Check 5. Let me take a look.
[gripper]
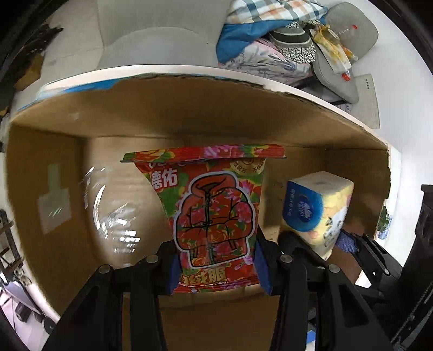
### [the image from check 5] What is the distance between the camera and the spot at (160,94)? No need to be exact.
7 cm from the camera.

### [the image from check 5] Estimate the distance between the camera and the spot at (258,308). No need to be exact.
Close to 19 cm.

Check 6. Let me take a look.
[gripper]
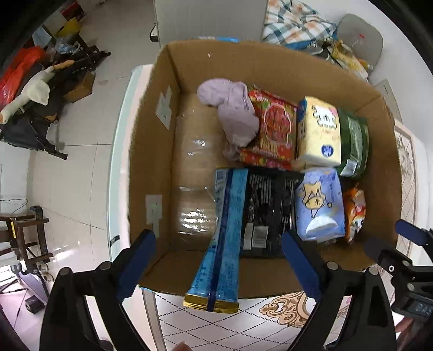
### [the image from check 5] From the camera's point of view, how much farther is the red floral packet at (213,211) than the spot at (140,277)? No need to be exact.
It's 3 cm farther away.

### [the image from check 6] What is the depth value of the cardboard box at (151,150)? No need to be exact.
About 16 cm from the camera.

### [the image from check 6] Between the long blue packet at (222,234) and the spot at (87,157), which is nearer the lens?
I'd say the long blue packet at (222,234).

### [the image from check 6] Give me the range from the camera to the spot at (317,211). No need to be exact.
About 19 cm from the camera.

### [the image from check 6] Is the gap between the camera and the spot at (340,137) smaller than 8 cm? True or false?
false

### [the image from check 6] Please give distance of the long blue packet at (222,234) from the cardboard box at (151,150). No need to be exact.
Roughly 11 cm in a straight line.

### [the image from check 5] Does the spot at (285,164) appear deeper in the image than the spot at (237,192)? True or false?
true

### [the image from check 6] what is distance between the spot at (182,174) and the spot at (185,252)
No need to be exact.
Looks like 10 cm.

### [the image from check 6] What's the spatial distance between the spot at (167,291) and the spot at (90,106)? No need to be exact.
Just about 147 cm.

